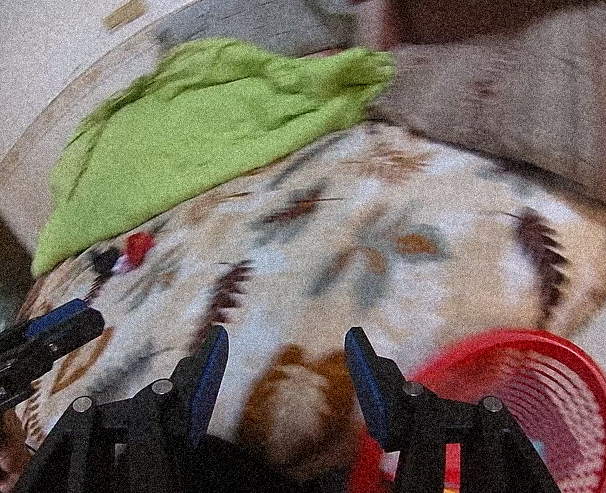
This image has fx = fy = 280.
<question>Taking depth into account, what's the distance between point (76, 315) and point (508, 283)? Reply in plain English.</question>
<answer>Point (76, 315) and point (508, 283) sit about 33.5 centimeters from each other.</answer>
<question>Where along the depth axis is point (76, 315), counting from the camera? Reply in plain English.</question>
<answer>In this image, the depth of point (76, 315) is roughly 13.0 centimeters.</answer>
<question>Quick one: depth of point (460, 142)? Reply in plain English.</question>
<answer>Point (460, 142) is at a depth of 38.5 centimeters.</answer>
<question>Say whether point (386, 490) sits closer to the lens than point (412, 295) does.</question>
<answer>Yes.</answer>
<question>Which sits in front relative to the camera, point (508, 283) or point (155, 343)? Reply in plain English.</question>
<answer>Between point (508, 283) and point (155, 343), the lens is nearest to point (508, 283).</answer>
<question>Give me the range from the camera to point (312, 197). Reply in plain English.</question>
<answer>Point (312, 197) appears at a camera distance of 43.3 centimeters.</answer>
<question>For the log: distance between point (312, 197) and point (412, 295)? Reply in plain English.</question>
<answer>Taking depth into account, point (312, 197) and point (412, 295) are 24.4 centimeters apart.</answer>
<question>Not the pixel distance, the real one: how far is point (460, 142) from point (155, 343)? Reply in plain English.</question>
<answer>Between point (460, 142) and point (155, 343), the distance is 52.5 centimeters.</answer>
